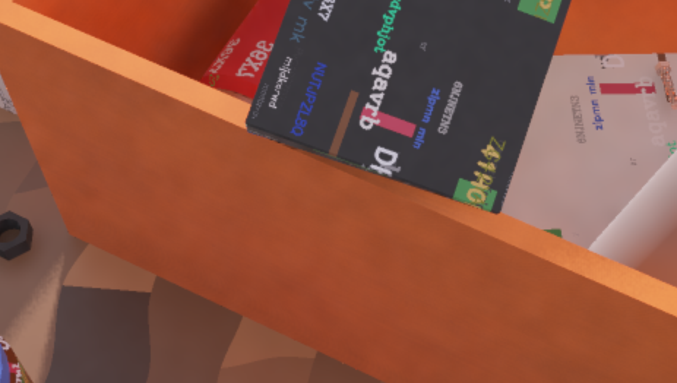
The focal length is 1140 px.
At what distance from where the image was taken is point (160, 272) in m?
0.554

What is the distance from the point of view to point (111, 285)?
0.557 metres

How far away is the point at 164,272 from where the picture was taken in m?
0.551

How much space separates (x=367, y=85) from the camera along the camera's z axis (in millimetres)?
378

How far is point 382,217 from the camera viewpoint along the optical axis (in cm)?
40.1

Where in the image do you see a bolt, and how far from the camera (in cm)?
(664, 73), 59.3 cm

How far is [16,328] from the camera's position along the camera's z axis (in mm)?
546

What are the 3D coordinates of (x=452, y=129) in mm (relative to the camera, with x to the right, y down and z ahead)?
(38, -21, 379)

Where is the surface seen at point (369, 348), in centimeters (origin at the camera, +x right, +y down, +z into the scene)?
(1.4, 6.9, 50.6)

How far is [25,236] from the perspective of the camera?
55.9 cm

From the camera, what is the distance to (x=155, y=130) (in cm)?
43.3

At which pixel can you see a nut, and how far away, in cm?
[3,225], 56.8 cm
